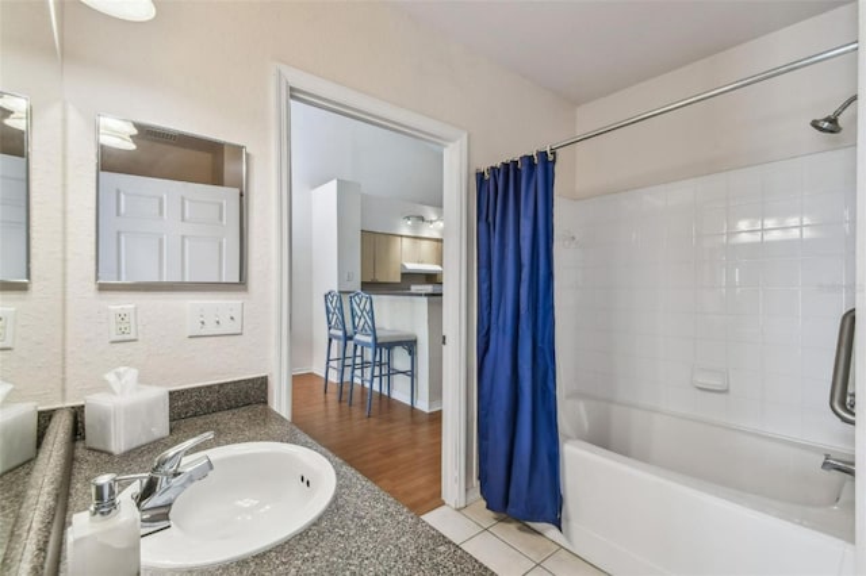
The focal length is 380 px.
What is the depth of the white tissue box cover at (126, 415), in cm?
93.8
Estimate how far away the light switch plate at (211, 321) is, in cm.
126.4
